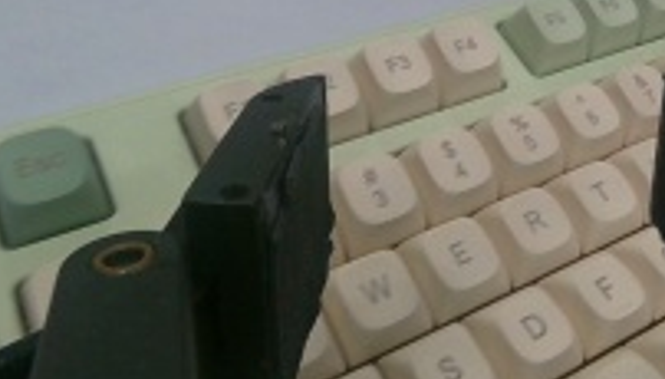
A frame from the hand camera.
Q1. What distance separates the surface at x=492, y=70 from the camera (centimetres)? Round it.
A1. The camera is 17 cm from the surface at x=492, y=70.

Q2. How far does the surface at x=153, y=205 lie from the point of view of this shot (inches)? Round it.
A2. Somewhere near 6 in.

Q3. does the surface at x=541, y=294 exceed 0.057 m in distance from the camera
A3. Yes.

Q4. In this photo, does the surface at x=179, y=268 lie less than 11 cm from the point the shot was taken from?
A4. Yes.

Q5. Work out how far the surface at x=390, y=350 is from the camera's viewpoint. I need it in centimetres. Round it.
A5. It's roughly 13 cm from the lens.

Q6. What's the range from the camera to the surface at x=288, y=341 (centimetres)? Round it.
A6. It's roughly 8 cm from the lens.

